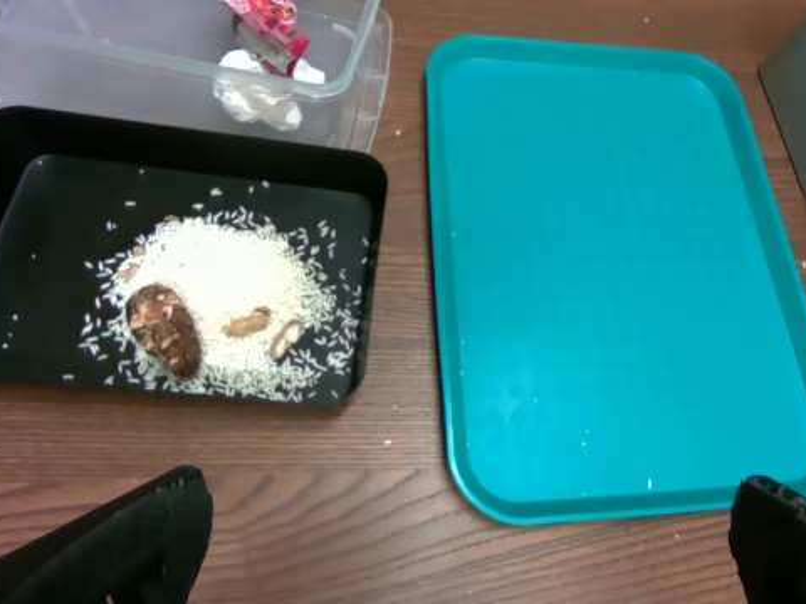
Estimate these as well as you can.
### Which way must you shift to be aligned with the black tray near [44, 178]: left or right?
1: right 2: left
2

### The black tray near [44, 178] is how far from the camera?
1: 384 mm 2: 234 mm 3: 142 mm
1

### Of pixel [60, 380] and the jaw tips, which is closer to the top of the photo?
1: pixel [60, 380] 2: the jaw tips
1

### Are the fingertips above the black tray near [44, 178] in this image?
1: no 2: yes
1

